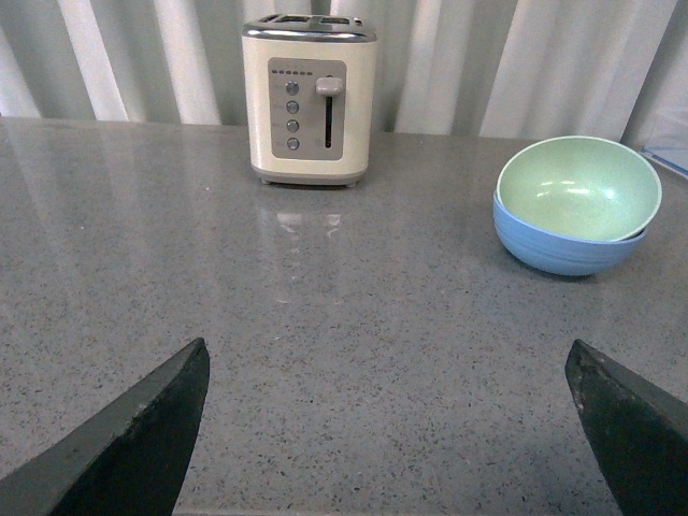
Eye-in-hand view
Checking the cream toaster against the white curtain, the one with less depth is the cream toaster.
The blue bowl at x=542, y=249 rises 5.1 centimeters from the counter.
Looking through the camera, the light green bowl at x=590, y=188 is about 43.1 centimeters away.
